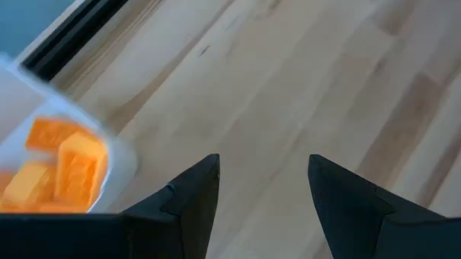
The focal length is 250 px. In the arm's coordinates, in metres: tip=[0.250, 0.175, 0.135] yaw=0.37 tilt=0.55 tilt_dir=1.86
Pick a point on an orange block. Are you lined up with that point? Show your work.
Orange block: at (81, 153)
Where the gripper would land: (249, 171)
Offset right in the image ≈ -0.141 m
Offset up in the image ≈ 0.013 m
Image right, in the arm's axes = (cos(yaw), sin(yaw)) = (cos(0.37), sin(0.37)) = (0.932, 0.362)
Image up, in the arm's axes = (-sin(yaw), cos(yaw)) = (-0.362, 0.932)
Move = offset right * image right + offset up * image up = -0.141 * (0.932, 0.362) + 0.013 * (-0.362, 0.932) = (-0.136, -0.039) m
Goal = tip + move = (0.250, 0.175) + (-0.136, -0.039) = (0.114, 0.136) m
Length of the move = sqrt((-0.136)^2 + (-0.039)^2) = 0.141 m
Lined up (within 0.02 m)? 0.141 >= 0.02, so no
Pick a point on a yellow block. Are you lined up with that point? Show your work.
Yellow block: at (29, 190)
Where the gripper would land: (249, 171)
Offset right in the image ≈ -0.190 m
Offset up in the image ≈ -0.017 m
Image right, in the arm's axes = (cos(yaw), sin(yaw)) = (cos(0.37), sin(0.37)) = (0.932, 0.362)
Image up, in the arm's axes = (-sin(yaw), cos(yaw)) = (-0.362, 0.932)
Move = offset right * image right + offset up * image up = -0.190 * (0.932, 0.362) + (-0.017) * (-0.362, 0.932) = (-0.171, -0.085) m
Goal = tip + move = (0.250, 0.175) + (-0.171, -0.085) = (0.079, 0.090) m
Length of the move = sqrt((-0.171)^2 + (-0.085)^2) = 0.191 m
Lined up (within 0.02 m)? 0.191 >= 0.02, so no
